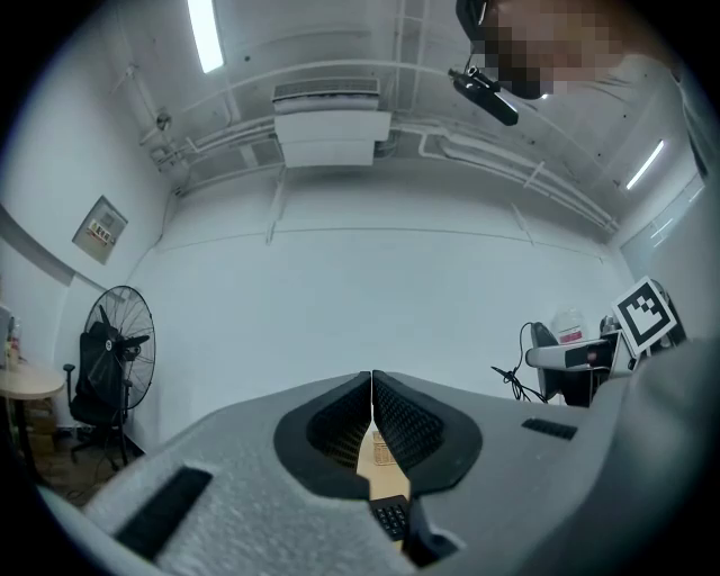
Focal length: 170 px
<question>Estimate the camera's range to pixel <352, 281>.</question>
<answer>about 1099 millimeters</answer>
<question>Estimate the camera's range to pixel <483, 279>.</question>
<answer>about 1146 millimeters</answer>
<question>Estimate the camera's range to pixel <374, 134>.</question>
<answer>about 1159 millimeters</answer>
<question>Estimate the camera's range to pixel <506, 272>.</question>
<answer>about 1185 millimeters</answer>
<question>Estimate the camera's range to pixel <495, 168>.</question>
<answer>about 1242 millimeters</answer>
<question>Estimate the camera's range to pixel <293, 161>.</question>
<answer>about 1323 millimeters</answer>
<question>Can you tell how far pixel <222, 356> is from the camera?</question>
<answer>about 853 millimeters</answer>
